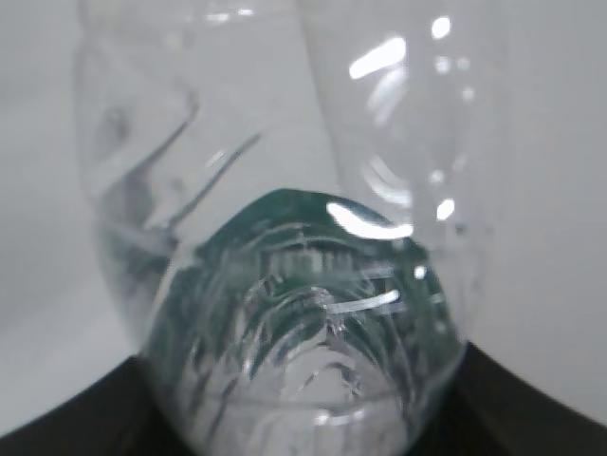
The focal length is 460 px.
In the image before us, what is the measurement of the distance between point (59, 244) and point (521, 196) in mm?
329

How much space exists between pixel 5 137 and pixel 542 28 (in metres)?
0.395

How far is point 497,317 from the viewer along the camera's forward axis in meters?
0.346

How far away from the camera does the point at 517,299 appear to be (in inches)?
13.73

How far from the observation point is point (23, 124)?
27.9 centimetres

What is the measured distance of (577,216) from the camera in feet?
1.164

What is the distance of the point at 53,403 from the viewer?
0.923 ft

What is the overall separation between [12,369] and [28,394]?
19mm

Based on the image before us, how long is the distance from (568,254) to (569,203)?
1.52 inches

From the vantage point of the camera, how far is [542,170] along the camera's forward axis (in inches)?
14.43

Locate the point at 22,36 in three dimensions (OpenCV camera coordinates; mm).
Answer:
(-168, -103, 278)

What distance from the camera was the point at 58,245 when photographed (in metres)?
0.292

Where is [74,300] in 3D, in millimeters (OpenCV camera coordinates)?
(-147, 57, 298)

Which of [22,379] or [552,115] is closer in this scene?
[22,379]

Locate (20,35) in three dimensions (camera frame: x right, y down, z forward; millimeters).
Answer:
(-168, -104, 277)

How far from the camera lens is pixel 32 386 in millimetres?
270

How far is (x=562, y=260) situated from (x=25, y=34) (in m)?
0.393

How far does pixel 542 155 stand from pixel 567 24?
10.7cm

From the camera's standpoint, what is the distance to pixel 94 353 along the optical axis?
0.309 metres

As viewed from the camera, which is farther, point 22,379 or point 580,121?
point 580,121
